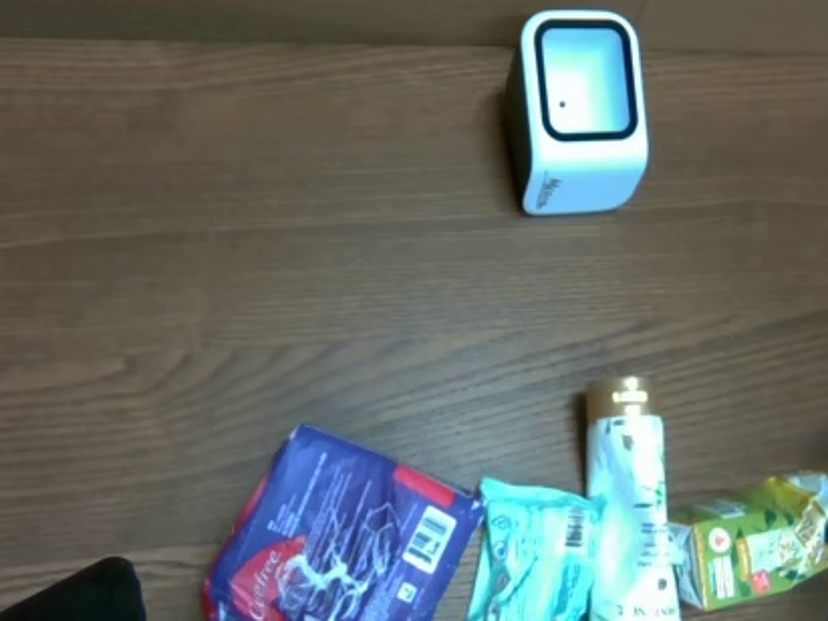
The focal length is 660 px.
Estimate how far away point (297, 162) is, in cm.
48.5
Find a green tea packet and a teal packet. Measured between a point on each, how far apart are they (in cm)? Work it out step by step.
Green tea packet: at (750, 545), depth ≈ 40.4 cm
Teal packet: at (526, 607), depth ≈ 39.1 cm
Difference in the image plane ≈ 14.4 cm
Depth difference = 40.4 - 39.1 = 1.3 cm
Straight-line distance = √(difference in the image plane² + depth difference²) = √(14.4² + 1.3²) = 14.5 cm
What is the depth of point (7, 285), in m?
0.42
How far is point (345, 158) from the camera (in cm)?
49.3
